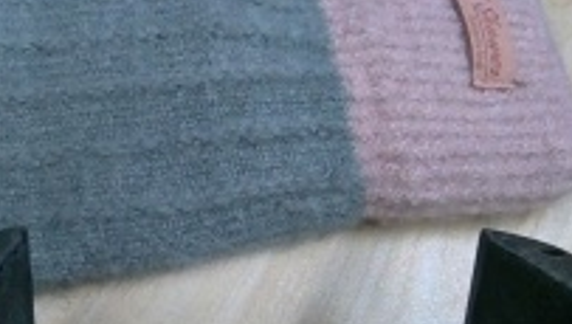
Q: Between the spot at 291,246 and the spot at 469,26, what's closest to the camera?
A: spot at 291,246
Q: Does the spot at 381,173 fall at a range of less than 30 cm from the camera?
A: Yes
Q: Can you measure the spot at 35,66 to the spot at 128,66, in centimetres?
A: 2.1
Q: i need the depth for the spot at 395,300
Give it in centimetres.
A: 12.9
